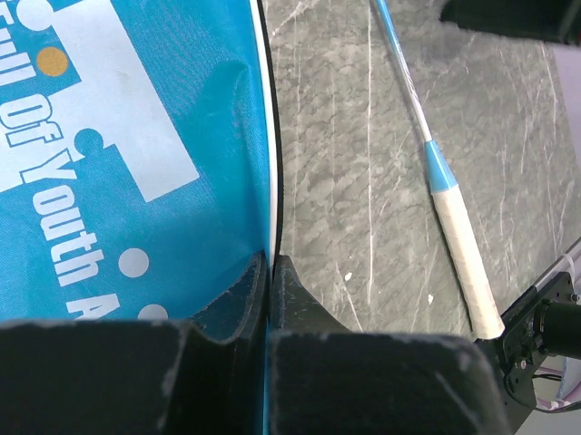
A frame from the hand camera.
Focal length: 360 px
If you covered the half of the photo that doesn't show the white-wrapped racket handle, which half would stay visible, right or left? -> right
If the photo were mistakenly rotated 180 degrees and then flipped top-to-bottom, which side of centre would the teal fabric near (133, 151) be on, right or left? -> right
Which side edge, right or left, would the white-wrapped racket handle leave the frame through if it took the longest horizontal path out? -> left
